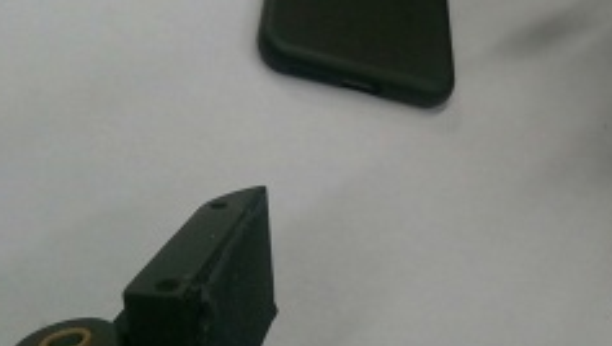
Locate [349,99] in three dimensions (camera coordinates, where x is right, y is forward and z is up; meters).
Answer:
(0.017, 0.215, 0.028)

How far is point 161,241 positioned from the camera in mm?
169

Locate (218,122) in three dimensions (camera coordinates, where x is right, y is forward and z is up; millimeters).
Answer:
(-28, 196, 16)

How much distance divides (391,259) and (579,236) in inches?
3.22

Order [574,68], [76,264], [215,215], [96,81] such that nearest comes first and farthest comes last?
[215,215] → [76,264] → [96,81] → [574,68]

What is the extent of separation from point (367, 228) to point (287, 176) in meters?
0.03

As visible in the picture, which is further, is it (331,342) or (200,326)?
(331,342)

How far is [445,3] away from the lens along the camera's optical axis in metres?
0.25

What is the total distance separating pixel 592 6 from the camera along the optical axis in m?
0.29

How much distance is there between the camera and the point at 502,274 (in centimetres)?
18.7

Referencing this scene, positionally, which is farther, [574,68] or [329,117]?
[574,68]

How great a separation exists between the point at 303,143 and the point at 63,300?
0.289ft

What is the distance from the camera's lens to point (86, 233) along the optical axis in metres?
0.17

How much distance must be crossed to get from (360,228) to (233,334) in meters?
0.10

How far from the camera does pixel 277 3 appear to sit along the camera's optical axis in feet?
0.73

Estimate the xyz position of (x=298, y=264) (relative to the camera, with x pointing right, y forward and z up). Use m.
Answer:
(-0.002, 0.173, -0.028)

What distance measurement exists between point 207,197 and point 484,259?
0.10 meters

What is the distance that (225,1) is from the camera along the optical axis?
22.8cm

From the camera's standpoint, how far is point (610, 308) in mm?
189

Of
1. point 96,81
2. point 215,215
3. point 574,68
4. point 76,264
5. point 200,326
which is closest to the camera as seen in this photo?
point 200,326

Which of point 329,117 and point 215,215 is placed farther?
point 329,117

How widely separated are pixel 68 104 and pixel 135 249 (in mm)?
54

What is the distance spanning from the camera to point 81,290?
0.16 metres
